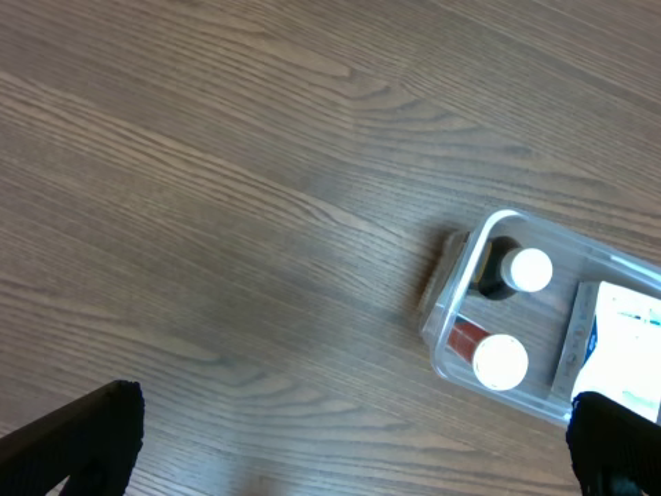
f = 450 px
Input: please estimate depth for the white cap at (525,269)
(in m) Digits only.
Output: 0.301
Input: Determine whether the white cap at (525,269) is wider than 0.06 m. Yes or no?
Output: no
